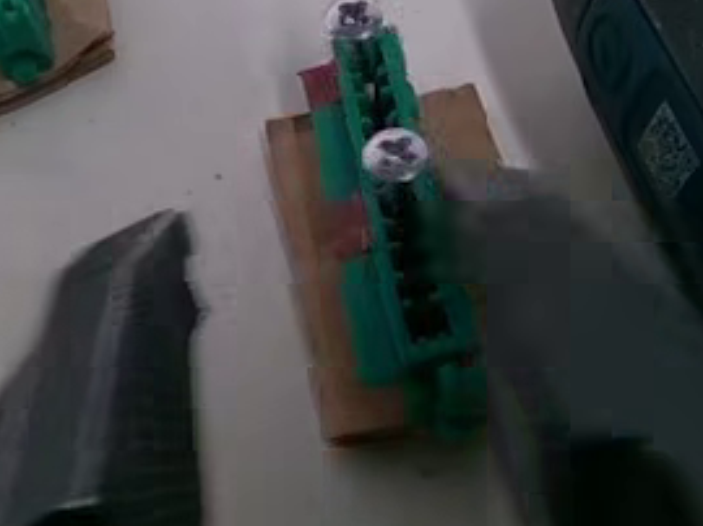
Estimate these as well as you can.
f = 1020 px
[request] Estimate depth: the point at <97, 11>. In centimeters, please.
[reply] approx. 14.0 centimeters
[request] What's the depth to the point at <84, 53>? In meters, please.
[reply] approx. 0.138 meters
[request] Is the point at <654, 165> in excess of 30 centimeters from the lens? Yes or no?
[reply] no
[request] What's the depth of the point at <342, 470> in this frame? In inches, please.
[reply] approx. 4.4 inches
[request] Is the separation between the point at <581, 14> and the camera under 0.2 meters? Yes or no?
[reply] yes
